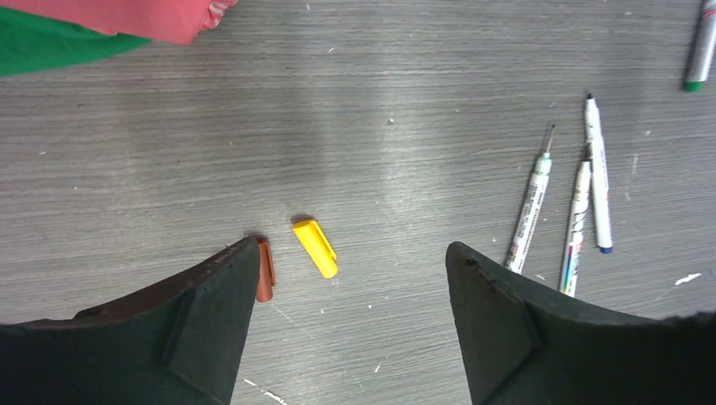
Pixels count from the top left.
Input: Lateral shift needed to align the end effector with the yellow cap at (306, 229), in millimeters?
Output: 28 to the left
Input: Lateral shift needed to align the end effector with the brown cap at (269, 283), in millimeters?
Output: 53 to the left
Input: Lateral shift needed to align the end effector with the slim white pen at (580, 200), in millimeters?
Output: 169 to the right
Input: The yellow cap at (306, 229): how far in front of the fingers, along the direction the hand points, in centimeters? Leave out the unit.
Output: 4.8
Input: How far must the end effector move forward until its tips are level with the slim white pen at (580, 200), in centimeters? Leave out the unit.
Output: 9.4
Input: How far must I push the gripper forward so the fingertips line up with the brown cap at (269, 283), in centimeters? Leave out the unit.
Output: 2.7
